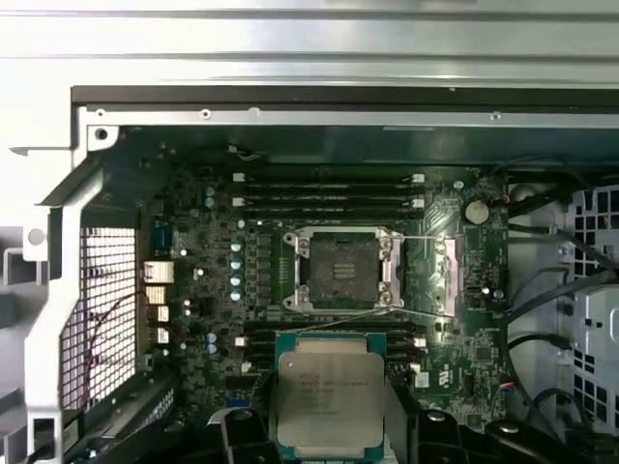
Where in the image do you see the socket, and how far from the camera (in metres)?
[344, 272], 0.329 metres

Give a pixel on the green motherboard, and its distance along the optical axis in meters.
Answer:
[193, 290], 0.330 meters

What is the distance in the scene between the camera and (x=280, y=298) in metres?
0.330

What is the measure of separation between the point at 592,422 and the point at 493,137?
26.6cm

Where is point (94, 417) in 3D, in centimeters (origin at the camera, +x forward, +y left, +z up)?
(23.0, 13.0, -10.9)

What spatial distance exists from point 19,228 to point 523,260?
0.460 m

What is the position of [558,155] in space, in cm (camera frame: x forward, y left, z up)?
(28.2, -18.6, 6.1)

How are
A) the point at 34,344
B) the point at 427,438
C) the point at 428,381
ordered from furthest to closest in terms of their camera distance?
the point at 428,381 → the point at 34,344 → the point at 427,438

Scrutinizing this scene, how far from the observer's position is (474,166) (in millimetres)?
331

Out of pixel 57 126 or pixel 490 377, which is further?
pixel 490 377

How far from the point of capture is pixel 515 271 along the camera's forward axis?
0.345 metres

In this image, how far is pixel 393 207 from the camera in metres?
0.328

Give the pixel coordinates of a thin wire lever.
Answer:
[419, 237]

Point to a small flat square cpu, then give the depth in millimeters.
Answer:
(332,391), 153 millimeters

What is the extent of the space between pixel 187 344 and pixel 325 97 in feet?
0.806

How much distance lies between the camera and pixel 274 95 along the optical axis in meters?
0.179

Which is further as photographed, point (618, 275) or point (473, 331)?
point (473, 331)

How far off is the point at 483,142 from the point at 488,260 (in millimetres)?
130

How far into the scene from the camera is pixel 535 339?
344 millimetres

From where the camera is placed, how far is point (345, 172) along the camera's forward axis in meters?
0.329

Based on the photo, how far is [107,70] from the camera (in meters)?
0.183
